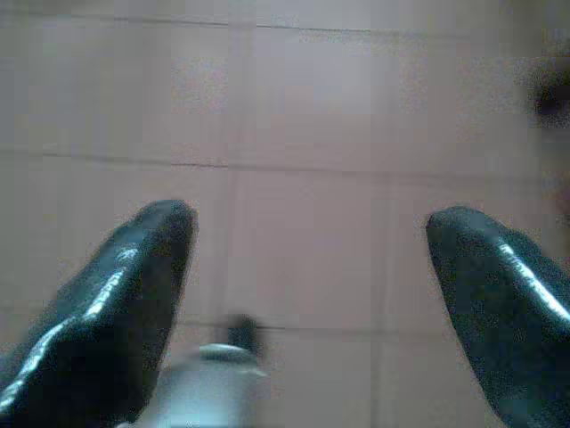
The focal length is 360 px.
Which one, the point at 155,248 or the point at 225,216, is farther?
the point at 225,216

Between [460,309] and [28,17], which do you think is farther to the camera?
[28,17]

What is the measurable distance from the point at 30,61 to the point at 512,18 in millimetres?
1109

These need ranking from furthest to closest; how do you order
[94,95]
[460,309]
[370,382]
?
[94,95] > [370,382] > [460,309]

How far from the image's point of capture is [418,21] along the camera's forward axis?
816 mm

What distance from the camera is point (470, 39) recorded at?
32.45 inches

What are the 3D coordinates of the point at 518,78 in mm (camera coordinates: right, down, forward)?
(536, -296, 818)

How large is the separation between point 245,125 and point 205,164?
11.3 cm

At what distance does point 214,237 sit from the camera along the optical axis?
687 millimetres

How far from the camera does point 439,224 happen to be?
9.3cm

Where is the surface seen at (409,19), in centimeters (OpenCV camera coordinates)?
(28.5, -42.7, 81.5)

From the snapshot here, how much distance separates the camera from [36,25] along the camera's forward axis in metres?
0.83

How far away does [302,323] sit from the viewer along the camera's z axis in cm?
66.3

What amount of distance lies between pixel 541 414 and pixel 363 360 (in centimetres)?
64.8

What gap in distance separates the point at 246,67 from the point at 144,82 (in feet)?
0.74

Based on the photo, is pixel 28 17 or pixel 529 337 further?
pixel 28 17

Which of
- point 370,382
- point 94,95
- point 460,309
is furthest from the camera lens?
point 94,95

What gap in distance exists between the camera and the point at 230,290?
2.194 ft

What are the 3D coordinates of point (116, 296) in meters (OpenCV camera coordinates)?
(-0.028, 0.015, 0.061)

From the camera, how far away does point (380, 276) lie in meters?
0.68

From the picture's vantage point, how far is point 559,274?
0.07 meters

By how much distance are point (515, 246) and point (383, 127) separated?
0.72 meters

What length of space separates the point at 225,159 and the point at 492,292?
67.3 centimetres
